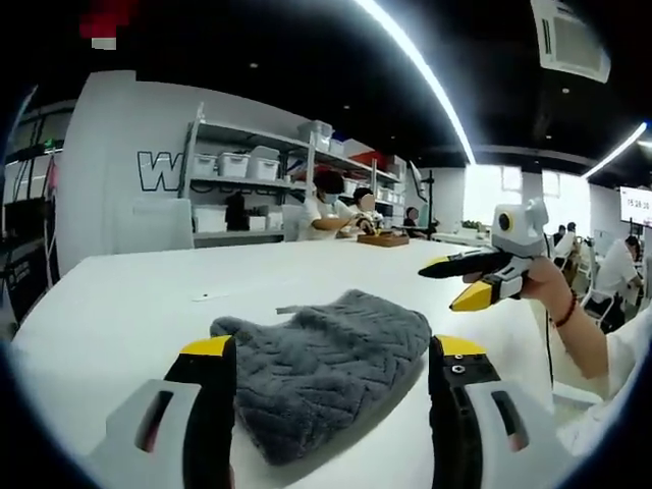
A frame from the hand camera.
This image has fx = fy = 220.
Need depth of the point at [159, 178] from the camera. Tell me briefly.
The point at [159, 178] sits 164 centimetres from the camera.

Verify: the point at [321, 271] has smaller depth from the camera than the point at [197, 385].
Nope

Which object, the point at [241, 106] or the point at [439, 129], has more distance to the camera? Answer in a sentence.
From the camera's viewpoint, the farther of the point at [241, 106] and the point at [439, 129] is the point at [439, 129].

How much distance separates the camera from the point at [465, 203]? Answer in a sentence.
The estimated depth of the point at [465, 203] from the camera is 456 centimetres.

